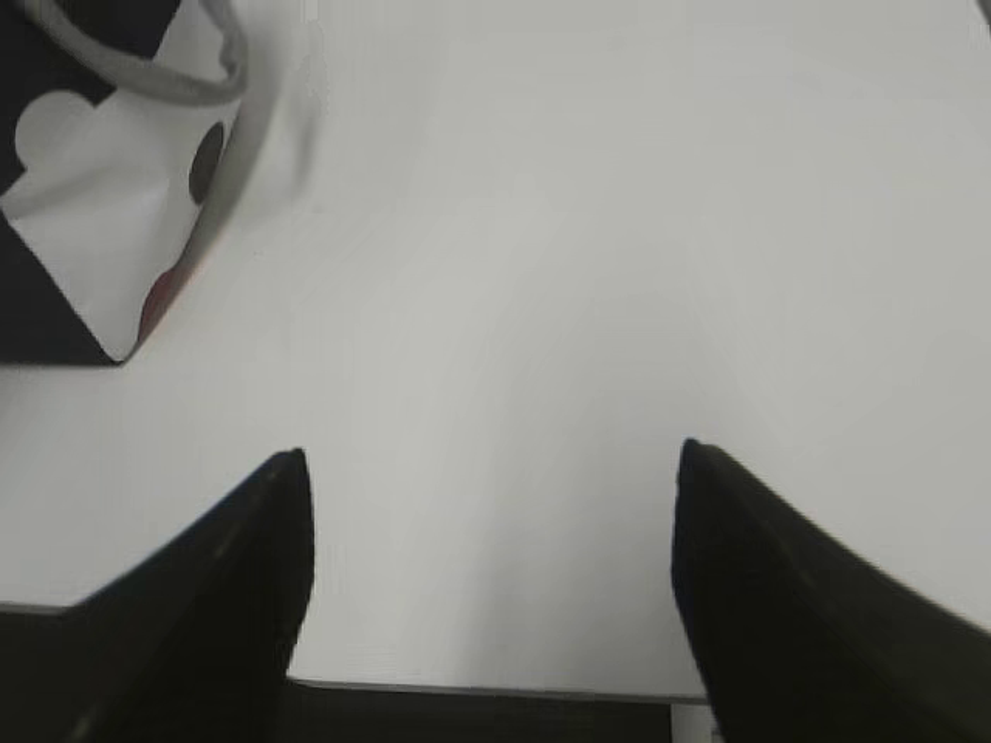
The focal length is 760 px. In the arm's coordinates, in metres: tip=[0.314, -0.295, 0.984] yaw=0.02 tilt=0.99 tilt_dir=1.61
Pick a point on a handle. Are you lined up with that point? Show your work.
Handle: at (132, 73)
Spot straight below the gripper: (502, 696)
Error right in the picture ≈ -0.154 m
Error up in the picture ≈ 0.238 m
Picture right, in the arm's axes = (cos(yaw), sin(yaw)) = (cos(0.02), sin(0.02)) = (1.000, 0.020)
Picture up, in the arm's axes = (-sin(yaw), cos(yaw)) = (-0.020, 1.000)
Move = error right × picture right + error up × picture up = -0.154 × (1.000, 0.020) + 0.238 × (-0.020, 1.000) = (-0.159, 0.235) m
New position = tip + move = (0.314, -0.295) + (-0.159, 0.235) = (0.155, -0.060) m
Length of the move = √((-0.159)² + 0.235²) = 0.284 m
Lined up (within 0.02 m)? 0.284 ≥ 0.02, so no
